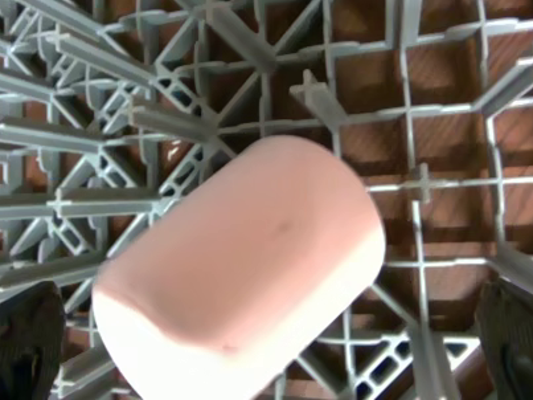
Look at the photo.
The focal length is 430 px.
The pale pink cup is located 3.4 cm from the end effector's fingertips.
